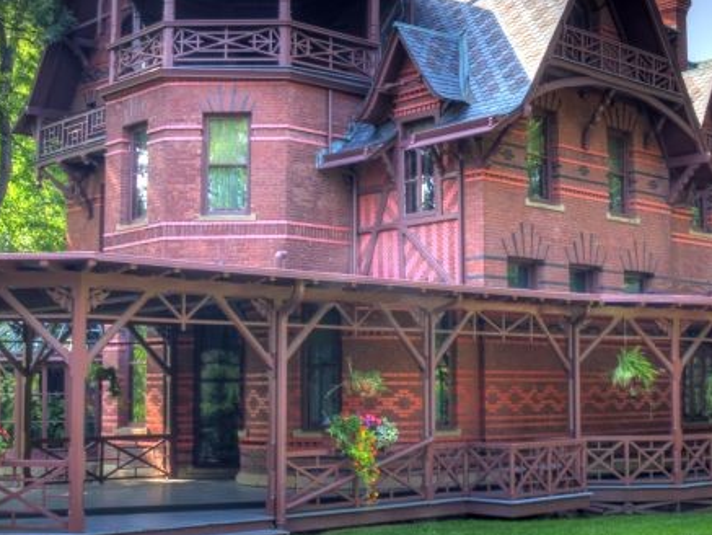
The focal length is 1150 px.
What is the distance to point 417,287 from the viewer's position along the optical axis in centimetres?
1640

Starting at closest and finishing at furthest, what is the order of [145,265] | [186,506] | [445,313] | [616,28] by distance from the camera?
[145,265] → [186,506] → [445,313] → [616,28]

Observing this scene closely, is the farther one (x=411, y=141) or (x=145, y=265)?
(x=411, y=141)

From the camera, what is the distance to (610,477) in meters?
20.8

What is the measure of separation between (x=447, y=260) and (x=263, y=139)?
163 inches

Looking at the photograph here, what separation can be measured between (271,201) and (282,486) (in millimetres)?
7341

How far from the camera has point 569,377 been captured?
2023cm

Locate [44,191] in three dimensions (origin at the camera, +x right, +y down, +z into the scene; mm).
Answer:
(-10440, -2571, 39489)

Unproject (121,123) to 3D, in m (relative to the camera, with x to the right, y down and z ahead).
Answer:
(-4.60, -2.85, 22.93)

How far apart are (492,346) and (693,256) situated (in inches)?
270

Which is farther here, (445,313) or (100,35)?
(100,35)

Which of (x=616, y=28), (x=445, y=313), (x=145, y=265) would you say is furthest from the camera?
(x=616, y=28)

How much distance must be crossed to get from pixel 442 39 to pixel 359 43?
1.70 m

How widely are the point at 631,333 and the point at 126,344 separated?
10303 mm

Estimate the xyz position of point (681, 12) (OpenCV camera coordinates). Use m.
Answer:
(8.30, -6.50, 28.65)

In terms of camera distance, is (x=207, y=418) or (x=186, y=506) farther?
(x=207, y=418)

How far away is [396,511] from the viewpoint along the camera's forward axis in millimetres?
16798

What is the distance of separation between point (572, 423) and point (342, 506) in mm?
4758

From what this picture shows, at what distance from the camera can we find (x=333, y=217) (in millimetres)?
22170

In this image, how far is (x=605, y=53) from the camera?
21.7 m

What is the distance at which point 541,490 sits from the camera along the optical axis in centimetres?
1835

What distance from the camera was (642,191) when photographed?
23.8 m

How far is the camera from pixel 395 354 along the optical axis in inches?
812
